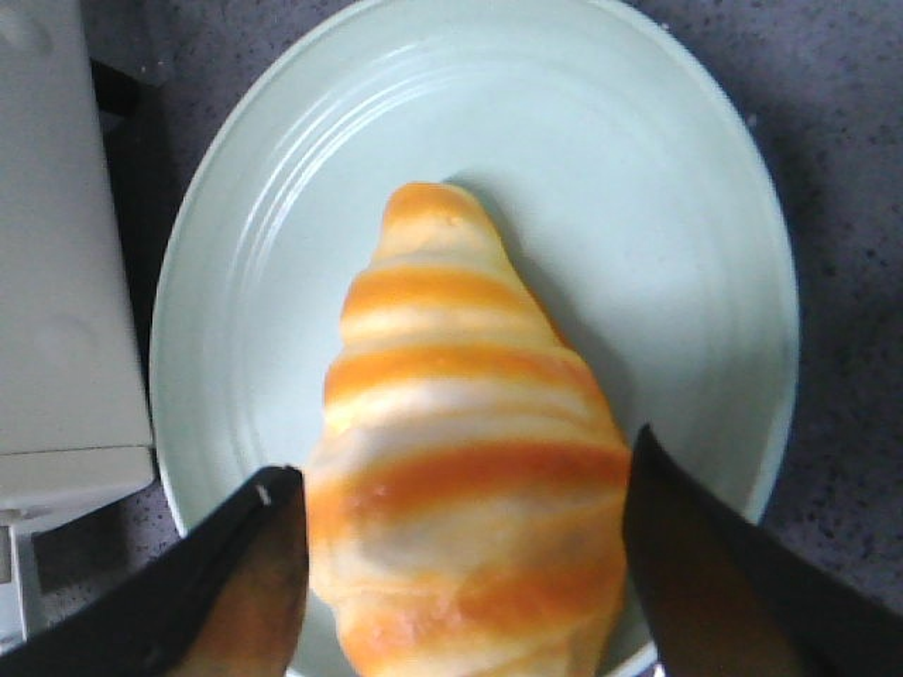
Tell me: does a rightward step of the gripper take it toward the plate at (615,168)? -> Yes
As seen in the frame, should the plate at (615,168) be carried up or down to reach the bread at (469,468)? -> Down
Relative position in the image: is the plate at (615,168) right or left of the bread? -> Right
